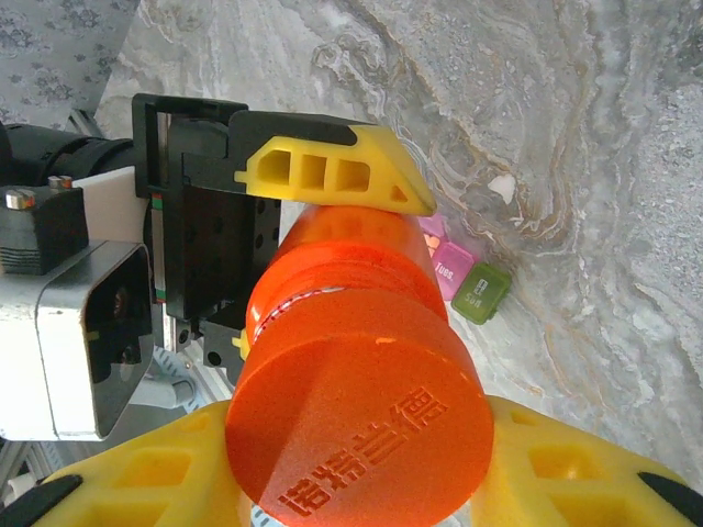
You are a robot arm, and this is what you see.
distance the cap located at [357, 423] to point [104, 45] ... 74.3 cm
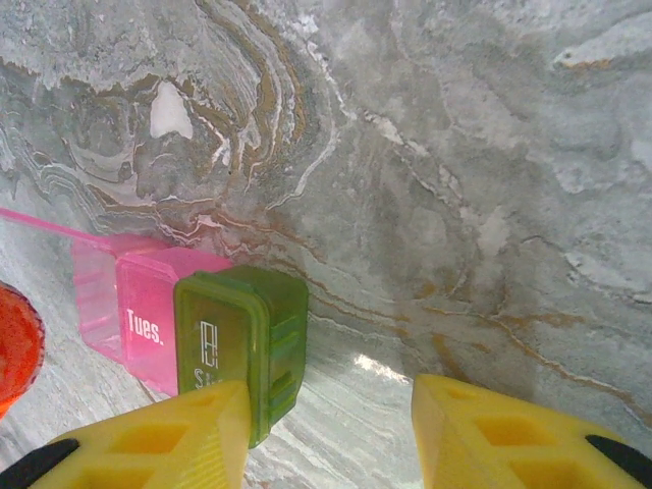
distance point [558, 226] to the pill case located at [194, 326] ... 8.5 cm
